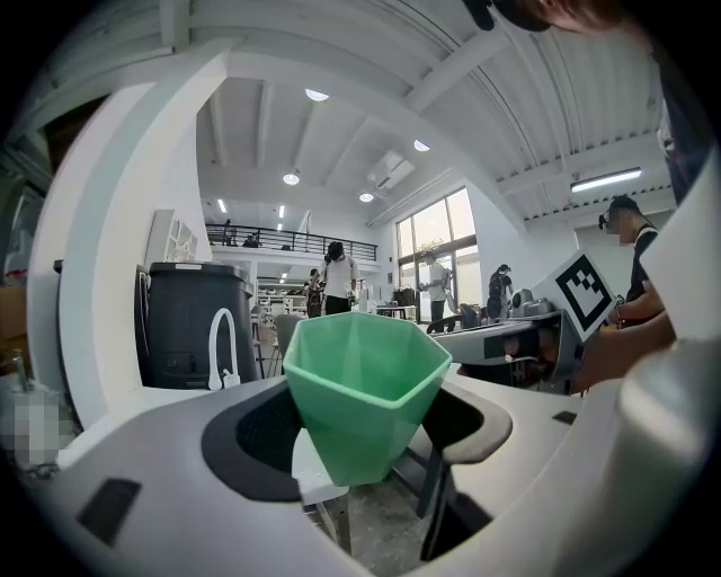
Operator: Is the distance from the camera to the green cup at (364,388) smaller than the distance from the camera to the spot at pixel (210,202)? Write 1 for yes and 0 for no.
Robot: 1
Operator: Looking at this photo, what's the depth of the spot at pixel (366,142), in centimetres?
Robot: 380.2 centimetres.
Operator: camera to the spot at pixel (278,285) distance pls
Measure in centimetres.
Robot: Somewhere near 570.8 centimetres.
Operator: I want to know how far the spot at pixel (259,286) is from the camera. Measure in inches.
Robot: 210.8 inches or so.
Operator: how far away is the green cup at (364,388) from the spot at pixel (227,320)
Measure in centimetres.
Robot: Looks like 88.0 centimetres.
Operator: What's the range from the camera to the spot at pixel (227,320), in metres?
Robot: 0.704 metres.
